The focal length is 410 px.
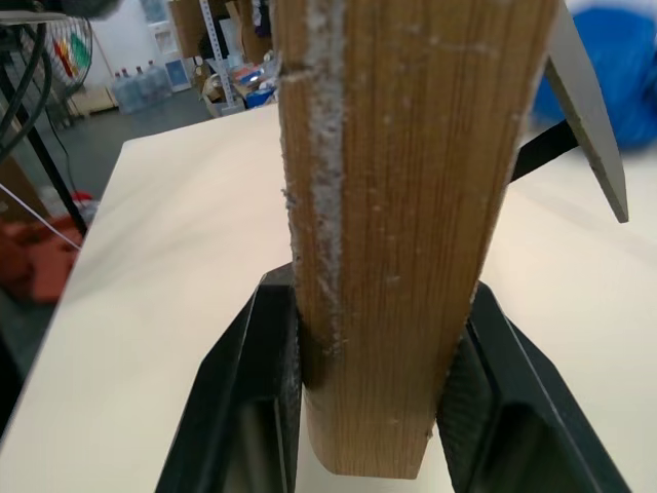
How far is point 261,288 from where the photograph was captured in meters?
0.07

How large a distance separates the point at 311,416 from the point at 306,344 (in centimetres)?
2.5

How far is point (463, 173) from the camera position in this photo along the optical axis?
5.2 cm

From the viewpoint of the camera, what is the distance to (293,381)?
2.55 inches

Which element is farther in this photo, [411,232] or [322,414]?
[322,414]

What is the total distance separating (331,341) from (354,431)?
29 mm

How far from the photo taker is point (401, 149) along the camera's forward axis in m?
0.05

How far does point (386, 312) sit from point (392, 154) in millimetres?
24

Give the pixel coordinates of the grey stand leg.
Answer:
(585, 114)

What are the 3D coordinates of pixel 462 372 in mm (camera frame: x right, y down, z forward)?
(22, 20, 63)

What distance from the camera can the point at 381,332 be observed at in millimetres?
63

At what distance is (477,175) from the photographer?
0.172 ft

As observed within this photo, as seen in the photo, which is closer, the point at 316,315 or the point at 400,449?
the point at 316,315

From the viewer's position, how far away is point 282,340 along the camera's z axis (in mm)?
61

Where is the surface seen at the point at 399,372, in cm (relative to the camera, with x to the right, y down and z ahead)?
(1.3, 2.1, 6.8)

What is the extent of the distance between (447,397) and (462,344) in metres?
0.01

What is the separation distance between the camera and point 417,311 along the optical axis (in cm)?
6.0

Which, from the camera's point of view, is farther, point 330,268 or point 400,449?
point 400,449
